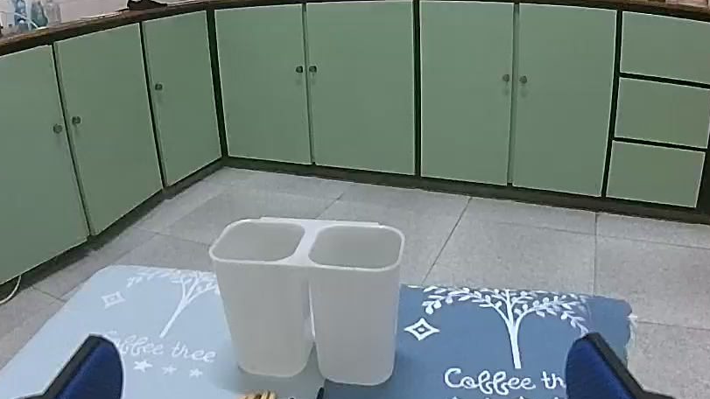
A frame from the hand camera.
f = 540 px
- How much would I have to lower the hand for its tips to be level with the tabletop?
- approx. 24.2 cm
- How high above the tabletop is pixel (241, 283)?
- approx. 10.3 cm
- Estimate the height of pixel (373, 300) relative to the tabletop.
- approx. 9.5 cm
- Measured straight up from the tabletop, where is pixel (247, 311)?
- approx. 7.5 cm
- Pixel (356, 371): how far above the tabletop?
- approx. 1.8 cm
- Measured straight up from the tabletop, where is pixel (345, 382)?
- approx. 0.0 cm
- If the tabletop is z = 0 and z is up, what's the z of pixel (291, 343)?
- approx. 3.8 cm
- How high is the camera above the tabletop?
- approx. 32.5 cm
